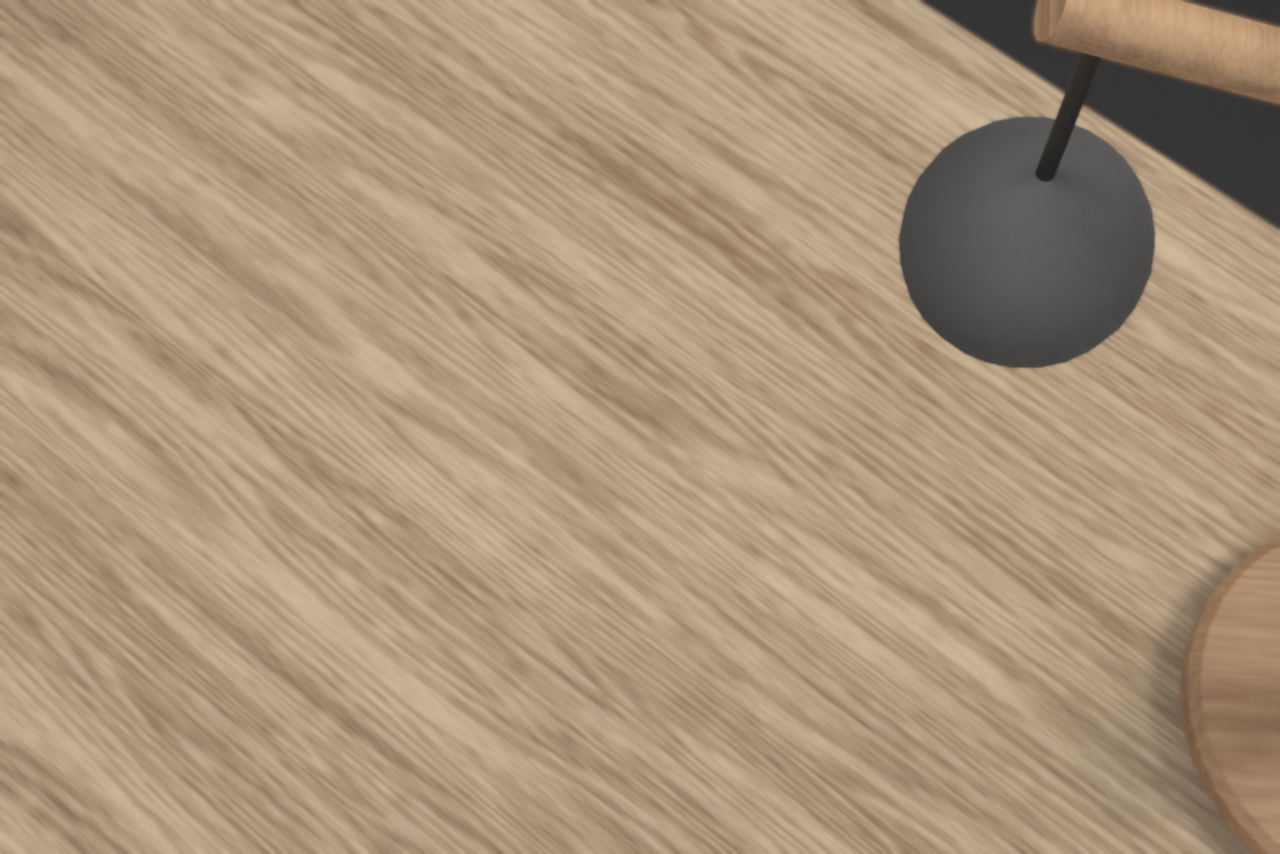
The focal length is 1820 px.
Input: Looking at this photo, what's the depth of the ball @ [1026, 244]? Roughly is fine.
Output: 29 cm
Input: distance from camera to the spot at pixel [1060, 326]? Roughly is fine.
Output: 30 cm
Input: Give the depth of the spot at pixel [840, 387] relative to the camera. Roughly is fine.
Output: 58 cm
Input: Am I right that the spot at pixel [1279, 826] is closer to the camera than the spot at pixel [507, 247], or not? Yes or no?
Output: yes
